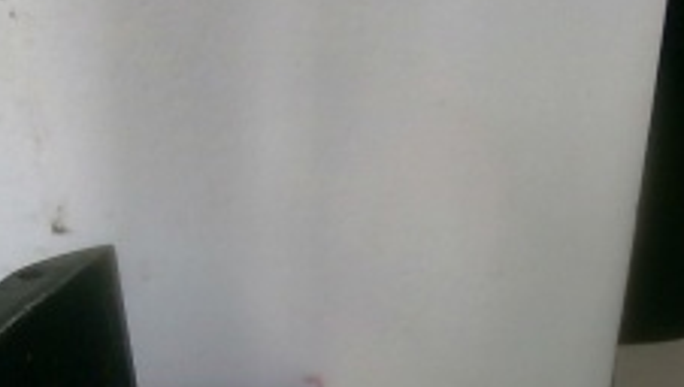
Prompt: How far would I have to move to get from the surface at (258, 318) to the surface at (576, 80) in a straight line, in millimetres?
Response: I get 176 millimetres.

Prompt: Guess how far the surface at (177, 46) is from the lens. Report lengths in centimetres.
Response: Somewhere near 27.7 centimetres.

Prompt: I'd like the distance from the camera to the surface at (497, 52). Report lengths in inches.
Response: The surface at (497, 52) sits about 10.6 inches away.

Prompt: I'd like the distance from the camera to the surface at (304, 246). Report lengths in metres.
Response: I'd estimate 0.297 metres.

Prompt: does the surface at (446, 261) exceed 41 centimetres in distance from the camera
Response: no

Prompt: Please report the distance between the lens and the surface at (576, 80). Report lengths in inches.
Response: 10.7 inches or so.

